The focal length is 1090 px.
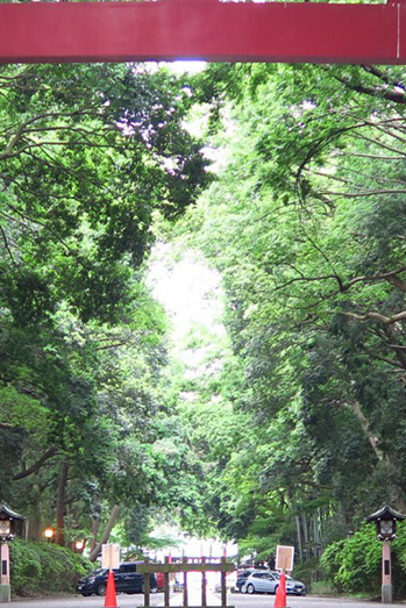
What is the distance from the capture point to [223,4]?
10551 mm

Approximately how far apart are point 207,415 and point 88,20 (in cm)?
3437

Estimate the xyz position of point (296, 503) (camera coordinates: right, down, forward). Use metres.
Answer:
(3.63, 7.82, 42.27)

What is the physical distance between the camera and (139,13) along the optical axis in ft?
34.1

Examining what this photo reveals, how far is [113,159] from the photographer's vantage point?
1960 centimetres

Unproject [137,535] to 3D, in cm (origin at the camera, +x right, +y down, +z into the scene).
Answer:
(-323, 1152, 5330)

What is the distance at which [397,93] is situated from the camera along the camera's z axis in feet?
62.7

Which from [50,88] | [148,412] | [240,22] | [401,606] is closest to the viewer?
[240,22]

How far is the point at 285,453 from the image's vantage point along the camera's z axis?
34441 mm

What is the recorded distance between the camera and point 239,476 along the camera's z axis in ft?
135

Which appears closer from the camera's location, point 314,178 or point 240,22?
point 240,22

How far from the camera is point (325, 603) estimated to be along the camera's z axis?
87.1ft

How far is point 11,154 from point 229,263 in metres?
13.7

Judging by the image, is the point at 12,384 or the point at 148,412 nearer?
the point at 12,384

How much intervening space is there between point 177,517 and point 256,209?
24.7 meters

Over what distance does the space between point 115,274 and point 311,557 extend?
97.4ft

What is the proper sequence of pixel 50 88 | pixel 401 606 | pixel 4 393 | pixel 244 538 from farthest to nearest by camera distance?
1. pixel 244 538
2. pixel 4 393
3. pixel 401 606
4. pixel 50 88

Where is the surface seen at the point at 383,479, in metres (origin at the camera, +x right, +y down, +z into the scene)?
(4.91, 4.80, 29.73)

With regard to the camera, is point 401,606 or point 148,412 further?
point 148,412

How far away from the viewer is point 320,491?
39367 mm

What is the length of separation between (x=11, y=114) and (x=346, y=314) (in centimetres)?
1013

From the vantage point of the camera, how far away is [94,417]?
26.3 metres

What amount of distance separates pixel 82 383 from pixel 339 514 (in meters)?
16.8
